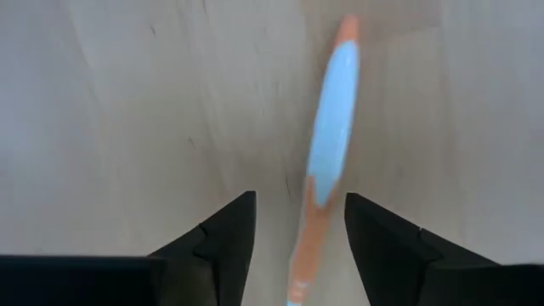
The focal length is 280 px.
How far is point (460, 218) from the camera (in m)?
0.115
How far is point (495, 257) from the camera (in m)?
0.117
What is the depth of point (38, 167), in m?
0.136
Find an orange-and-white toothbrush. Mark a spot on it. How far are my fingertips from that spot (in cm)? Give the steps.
Where the fingertips would meet: at (300, 203), depth ≈ 11.0 cm
Orange-and-white toothbrush: at (338, 90), depth ≈ 10.6 cm
Forward = object depth - fingertip depth = 10.6 - 11.0 = -0.4 cm
Right of the fingertips ≈ 1.5 cm
Down from the fingertips ≈ -4.4 cm
Straight-line distance = sqrt(forward^2 + right^2 + down^2) = sqrt((-0.4)^2 + 1.5^2 + (-4.4)^2) = 4.7 cm
